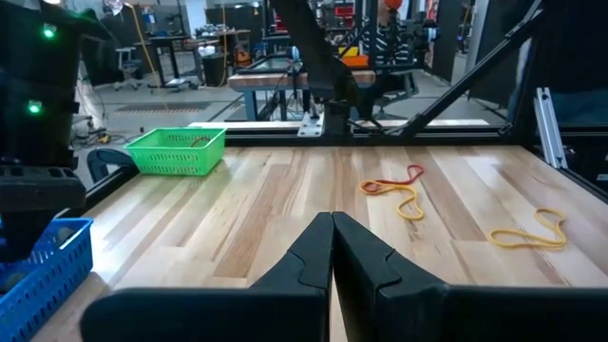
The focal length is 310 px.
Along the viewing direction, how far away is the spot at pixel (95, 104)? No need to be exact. 394 cm
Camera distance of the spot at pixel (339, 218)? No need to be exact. 10 cm
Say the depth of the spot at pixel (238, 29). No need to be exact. 497 cm
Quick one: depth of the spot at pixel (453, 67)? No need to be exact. 455 cm
